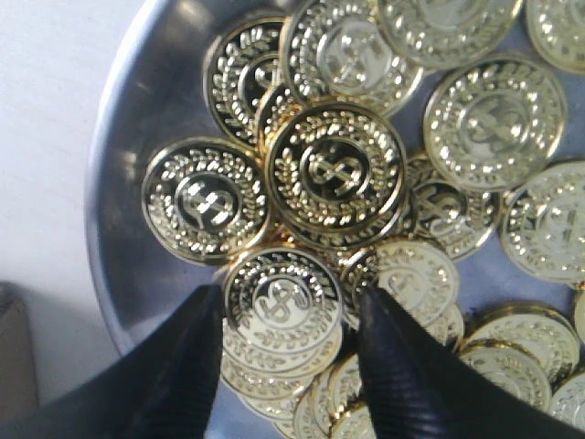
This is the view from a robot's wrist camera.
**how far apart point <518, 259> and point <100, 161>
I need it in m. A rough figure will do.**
They're about 0.11 m apart.

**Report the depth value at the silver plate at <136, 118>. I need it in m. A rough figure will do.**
Depth: 0.11 m.

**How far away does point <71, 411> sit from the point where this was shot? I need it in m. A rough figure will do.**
About 0.06 m from the camera.

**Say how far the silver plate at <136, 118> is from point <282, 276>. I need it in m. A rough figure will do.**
Around 0.06 m.

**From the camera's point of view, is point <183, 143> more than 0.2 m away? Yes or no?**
No.

